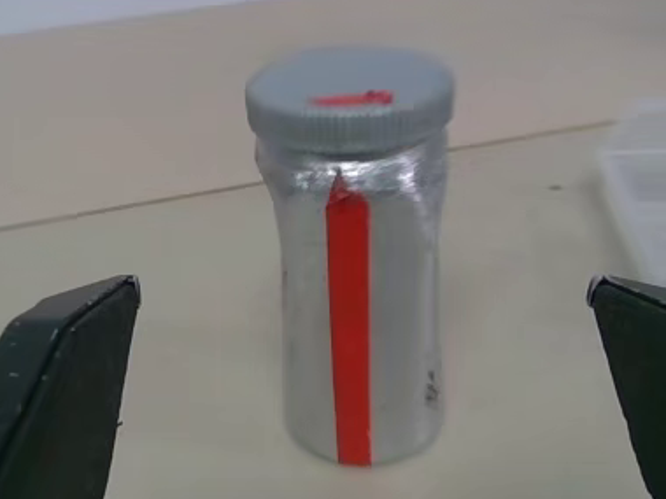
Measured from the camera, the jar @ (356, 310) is 183 mm away.
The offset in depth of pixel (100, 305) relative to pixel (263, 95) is -80 mm.
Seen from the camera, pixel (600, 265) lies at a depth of 272 mm.
